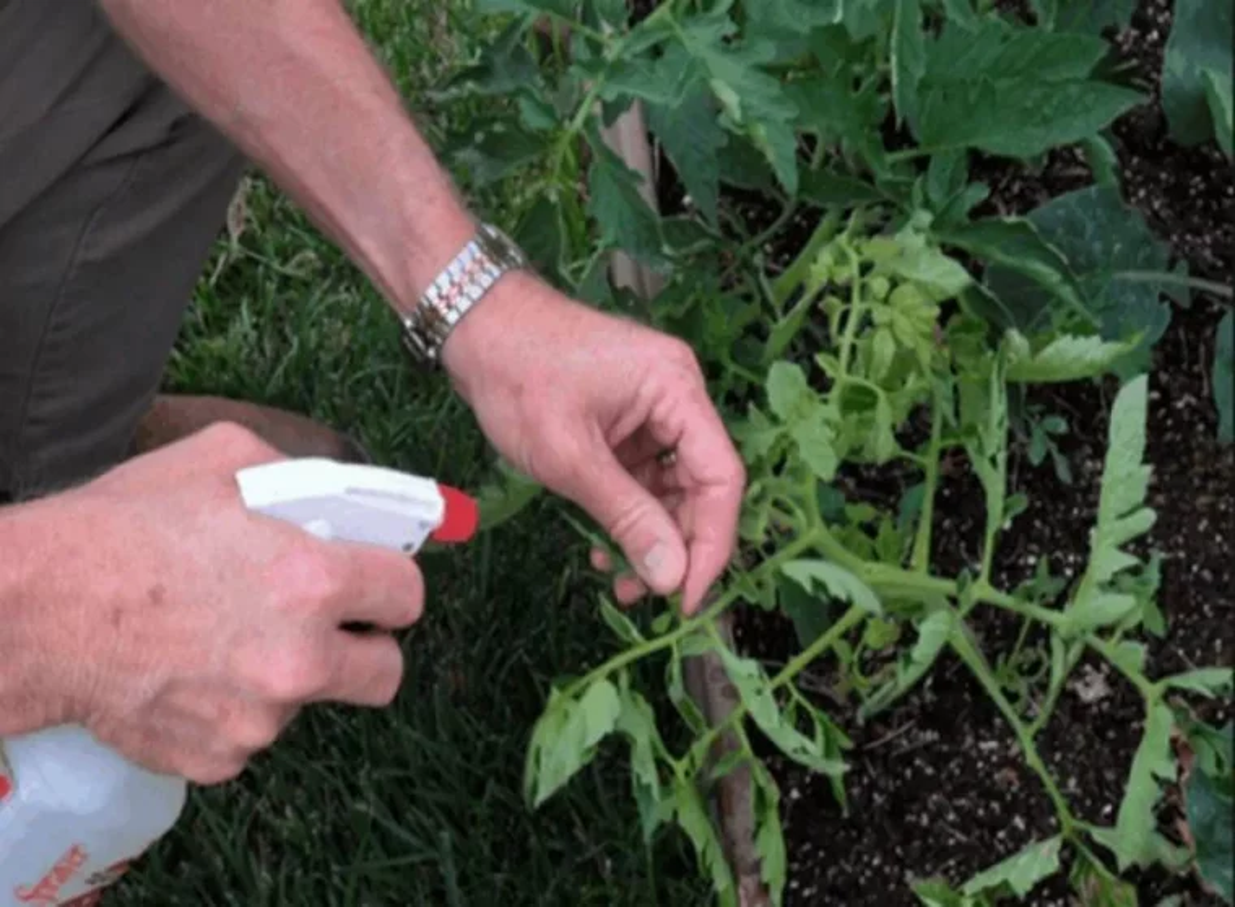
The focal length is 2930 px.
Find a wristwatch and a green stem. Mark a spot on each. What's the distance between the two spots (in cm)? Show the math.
Wristwatch: pixel (459, 291), depth ≈ 130.5 cm
Green stem: pixel (693, 621), depth ≈ 124.5 cm
Gap across the image ≈ 17.7 cm
Depth gap = 130.5 − 124.5 = 6.0 cm
Distance = √(gap across the image² + depth gap²) = √(17.7² + 6.0²) = 18.7 cm
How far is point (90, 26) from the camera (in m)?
1.476
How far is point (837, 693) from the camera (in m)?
1.398
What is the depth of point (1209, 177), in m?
1.422
